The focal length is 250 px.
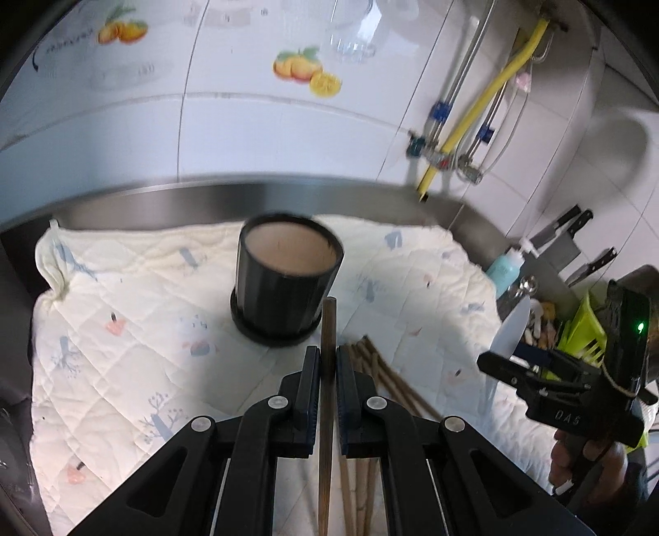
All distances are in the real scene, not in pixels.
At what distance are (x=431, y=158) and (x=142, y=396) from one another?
516mm

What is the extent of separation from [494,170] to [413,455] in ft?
2.217

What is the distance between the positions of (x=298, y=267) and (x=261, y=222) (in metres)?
0.064

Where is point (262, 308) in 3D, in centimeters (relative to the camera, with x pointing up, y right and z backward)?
(-2.2, -6.6, -24.1)

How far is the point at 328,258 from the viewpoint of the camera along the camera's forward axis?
269mm

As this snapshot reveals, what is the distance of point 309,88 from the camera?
25.3 cm

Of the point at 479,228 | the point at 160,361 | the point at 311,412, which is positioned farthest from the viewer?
the point at 479,228

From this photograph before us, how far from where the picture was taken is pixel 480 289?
0.465m

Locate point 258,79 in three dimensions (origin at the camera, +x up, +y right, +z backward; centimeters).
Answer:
(24.4, -8.4, -21.8)

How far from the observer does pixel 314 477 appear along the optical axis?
188 millimetres

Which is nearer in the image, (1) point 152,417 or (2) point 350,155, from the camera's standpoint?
(1) point 152,417

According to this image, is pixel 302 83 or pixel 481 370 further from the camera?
pixel 302 83

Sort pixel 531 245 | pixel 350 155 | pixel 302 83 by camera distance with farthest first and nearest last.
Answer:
pixel 531 245 > pixel 350 155 > pixel 302 83

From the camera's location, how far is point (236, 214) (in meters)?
0.321

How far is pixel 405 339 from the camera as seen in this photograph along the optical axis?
0.344 metres

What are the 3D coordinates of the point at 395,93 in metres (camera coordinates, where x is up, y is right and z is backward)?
(0.299, 0.101, -0.301)

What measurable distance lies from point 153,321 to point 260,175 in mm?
235

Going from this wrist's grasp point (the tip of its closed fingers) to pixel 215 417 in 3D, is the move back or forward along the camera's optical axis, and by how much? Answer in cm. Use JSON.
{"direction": "forward", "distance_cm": 7.0}

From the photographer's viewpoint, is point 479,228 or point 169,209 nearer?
point 169,209

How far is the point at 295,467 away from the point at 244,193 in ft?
1.058

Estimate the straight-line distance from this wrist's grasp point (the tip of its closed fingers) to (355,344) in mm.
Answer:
187

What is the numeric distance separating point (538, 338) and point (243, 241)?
25.67 inches

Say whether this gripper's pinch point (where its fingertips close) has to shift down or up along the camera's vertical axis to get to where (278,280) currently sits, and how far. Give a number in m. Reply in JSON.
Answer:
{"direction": "up", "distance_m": 0.040}

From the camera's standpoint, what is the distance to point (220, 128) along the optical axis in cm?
24.5

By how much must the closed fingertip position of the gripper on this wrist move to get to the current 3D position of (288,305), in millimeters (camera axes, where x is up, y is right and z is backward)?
(17, -39, -105)

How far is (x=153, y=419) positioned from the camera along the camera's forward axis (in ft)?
0.568

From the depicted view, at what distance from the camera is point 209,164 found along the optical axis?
0.899ft
